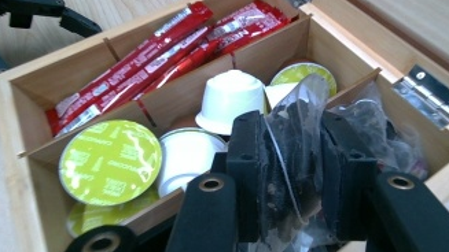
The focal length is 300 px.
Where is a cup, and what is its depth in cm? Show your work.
Position in the image: (235, 89)
Opposite edges: (224, 134), (243, 73)
Size in pixels = √((243 − 224)² + (134 − 73)²) = 64 px
Physical size ≈ 4.2 cm
Distance = focal length × physical size ÷ size in pixels = 300 × 4.2 ÷ 64 = 19.7 cm
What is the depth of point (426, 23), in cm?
32.4
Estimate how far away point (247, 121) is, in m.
0.102
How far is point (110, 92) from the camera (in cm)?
21.3
